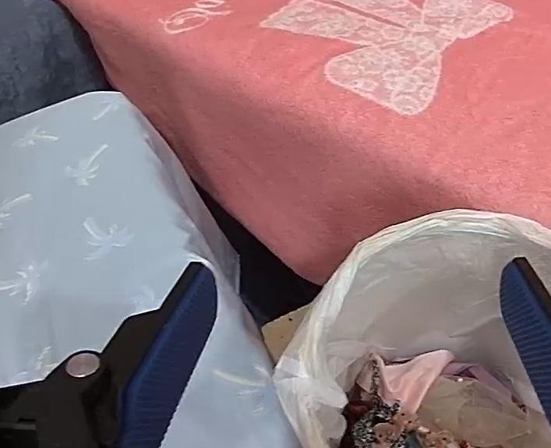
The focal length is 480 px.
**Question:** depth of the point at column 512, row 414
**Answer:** Close to 40 cm.

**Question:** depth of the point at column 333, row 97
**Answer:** Close to 41 cm.

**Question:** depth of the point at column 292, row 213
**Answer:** Close to 51 cm.

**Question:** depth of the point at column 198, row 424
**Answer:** Close to 28 cm.

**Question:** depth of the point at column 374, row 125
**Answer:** Close to 39 cm.

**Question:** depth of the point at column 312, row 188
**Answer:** Close to 46 cm.

